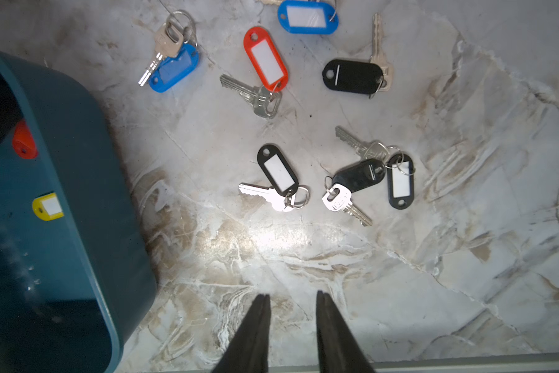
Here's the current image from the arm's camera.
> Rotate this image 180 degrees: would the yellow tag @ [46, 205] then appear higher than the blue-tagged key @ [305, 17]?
yes
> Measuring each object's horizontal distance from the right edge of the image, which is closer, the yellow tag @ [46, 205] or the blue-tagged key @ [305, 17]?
the blue-tagged key
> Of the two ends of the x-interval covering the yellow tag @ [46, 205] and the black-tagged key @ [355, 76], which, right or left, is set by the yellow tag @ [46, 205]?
left
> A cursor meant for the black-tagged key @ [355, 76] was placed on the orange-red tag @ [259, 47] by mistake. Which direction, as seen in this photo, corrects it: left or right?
right
